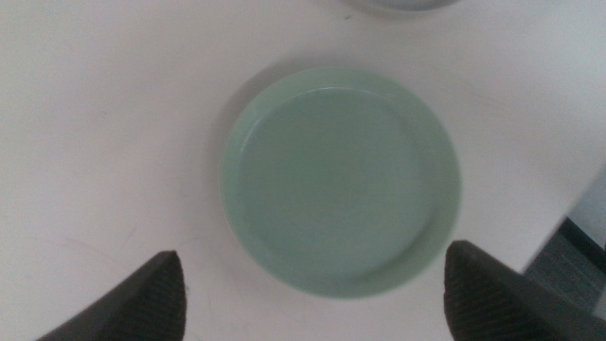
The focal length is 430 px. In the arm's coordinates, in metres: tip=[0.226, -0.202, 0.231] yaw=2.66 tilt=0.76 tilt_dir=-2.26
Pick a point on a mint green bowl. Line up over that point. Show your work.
Mint green bowl: at (342, 180)
Going straight down, the gripper lands at: (258, 321)
Gap right in the picture ≈ 0.068 m
Gap up in the picture ≈ 0.109 m
Picture right, in the arm's axes = (cos(yaw), sin(yaw)) = (cos(2.66), sin(2.66)) = (-0.886, 0.463)
Picture up, in the arm's axes = (-sin(yaw), cos(yaw)) = (-0.463, -0.886)
Move = gap right × picture right + gap up × picture up = 0.068 × (-0.886, 0.463) + 0.109 × (-0.463, -0.886) = (-0.111, -0.065) m
New position = tip + move = (0.226, -0.202) + (-0.111, -0.065) = (0.115, -0.267) m
Length of the move = √((-0.111)² + (-0.065)²) = 0.129 m
Lined up before the move (within 0.02 m)? 0.129 ≥ 0.02, so no
